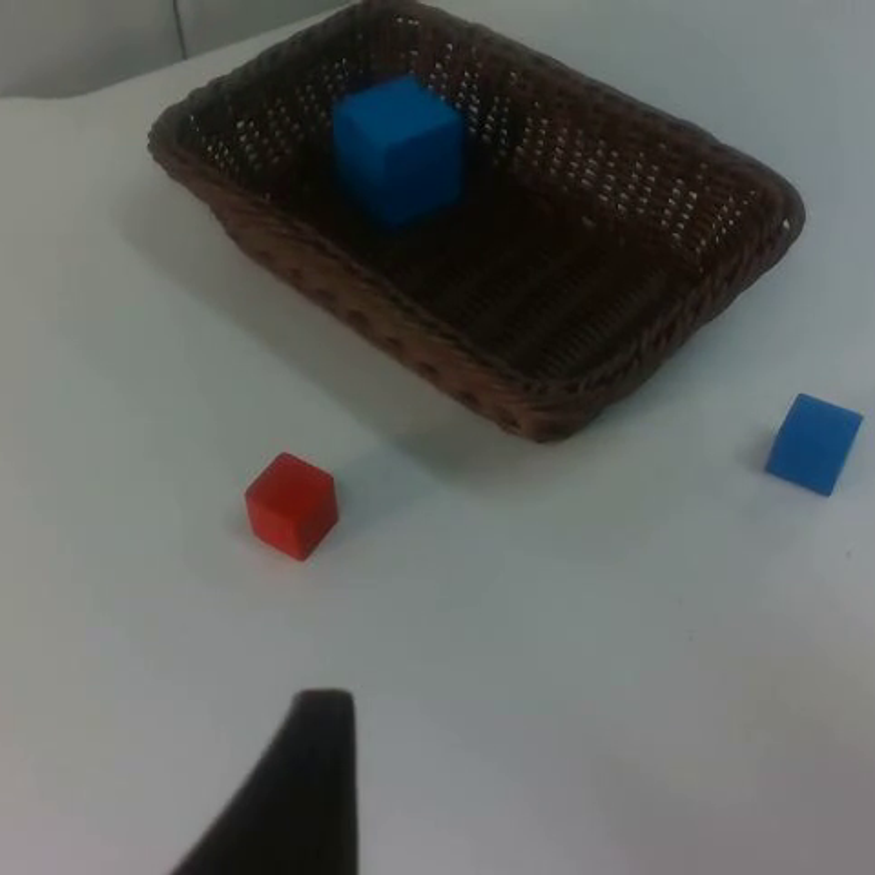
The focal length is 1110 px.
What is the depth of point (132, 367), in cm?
55.8
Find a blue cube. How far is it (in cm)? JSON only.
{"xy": [817, 436], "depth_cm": 48.5}
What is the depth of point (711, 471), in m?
0.508
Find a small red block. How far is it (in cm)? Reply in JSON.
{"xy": [290, 496], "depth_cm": 46.6}
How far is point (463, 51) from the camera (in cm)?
61.7
